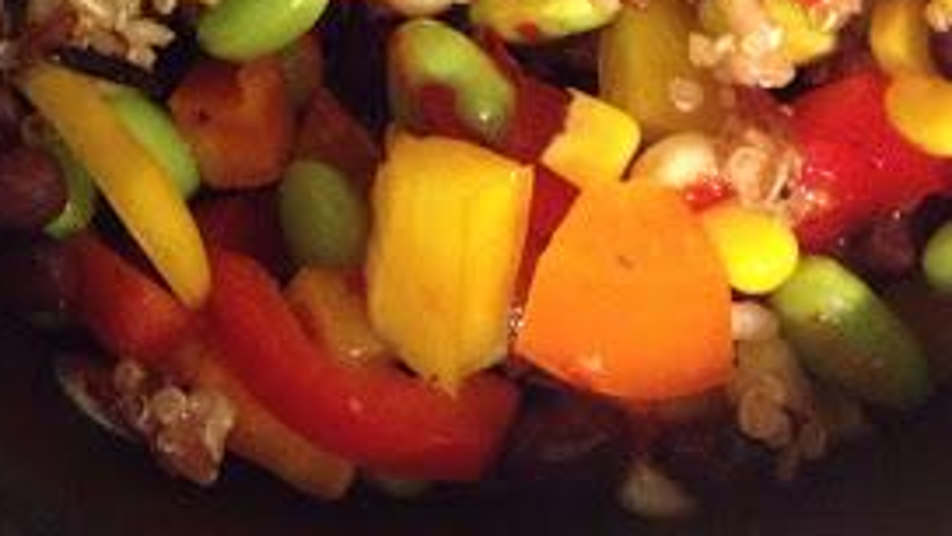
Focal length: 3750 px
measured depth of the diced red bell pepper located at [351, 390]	41.3 cm
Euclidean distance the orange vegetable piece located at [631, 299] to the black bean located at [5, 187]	7.0 cm
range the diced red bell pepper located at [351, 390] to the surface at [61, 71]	4.8 cm
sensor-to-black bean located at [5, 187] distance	40.8 cm
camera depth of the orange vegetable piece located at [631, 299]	41.1 cm
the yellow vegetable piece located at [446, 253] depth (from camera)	40.8 cm
